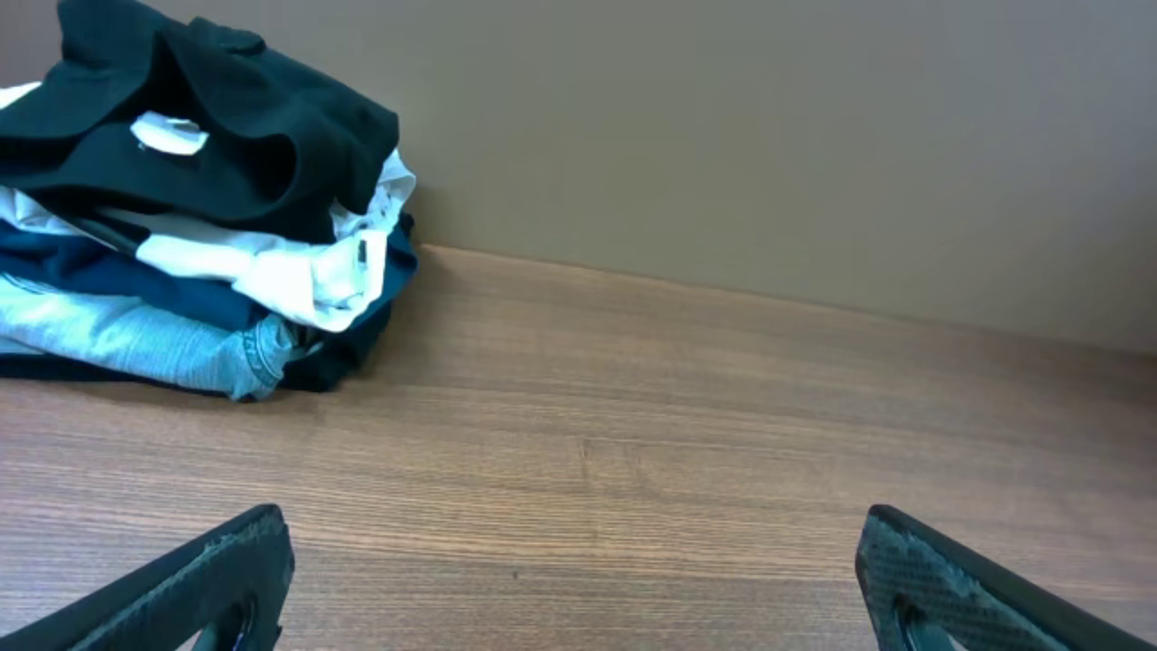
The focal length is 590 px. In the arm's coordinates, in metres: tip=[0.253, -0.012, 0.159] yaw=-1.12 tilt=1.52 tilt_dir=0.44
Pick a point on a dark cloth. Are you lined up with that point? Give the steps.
Dark cloth: at (302, 138)
Where the gripper would land, going straight down: below the picture
Gap right in the picture ~ -0.151 m
Gap up in the picture ~ 0.266 m
Picture right, in the arm's axes = (cos(yaw), sin(yaw)) = (cos(-1.12), sin(-1.12)) = (0.436, -0.900)
Picture up, in the arm's axes = (-sin(yaw), cos(yaw)) = (0.900, 0.436)
Move = gap right * picture right + gap up * picture up = -0.151 * (0.436, -0.900) + 0.266 * (0.900, 0.436) = (0.174, 0.252) m
Target = tip + move = (0.253, -0.012) + (0.174, 0.252) = (0.427, 0.240) m
Distance to move = sqrt(0.174**2 + 0.252**2) = 0.306 m
Lined up (within 0.02 m)? 0.306 >= 0.02, so no
